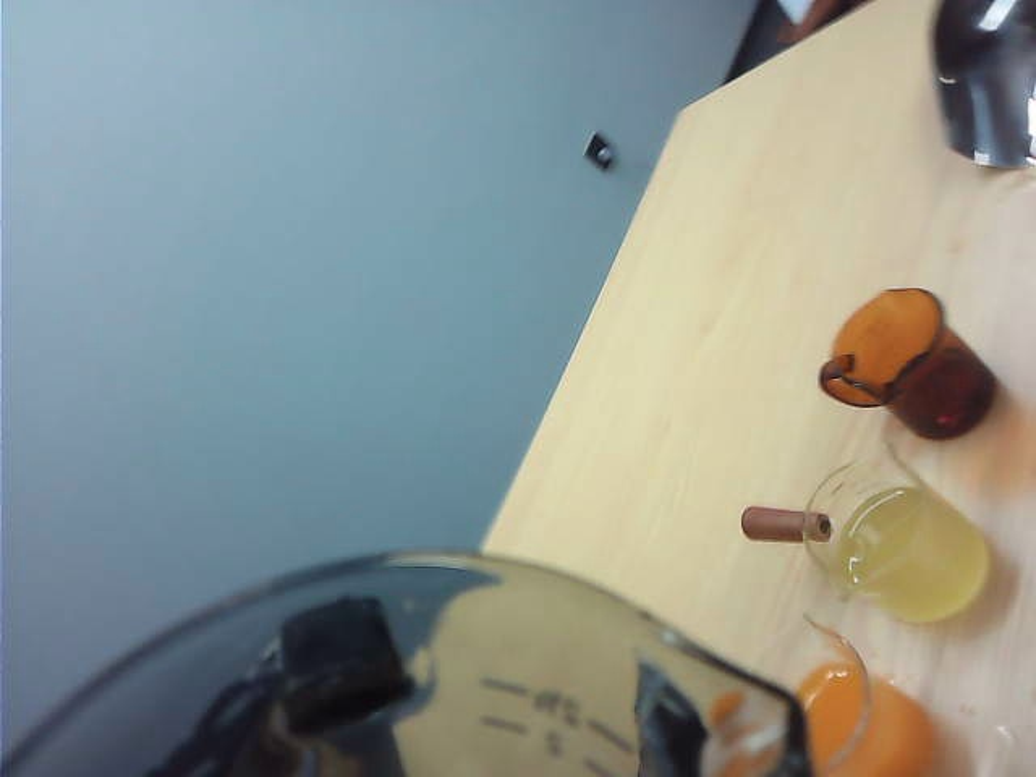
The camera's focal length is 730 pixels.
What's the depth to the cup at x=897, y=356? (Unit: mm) 379 mm
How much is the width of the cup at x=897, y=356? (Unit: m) 0.06 m
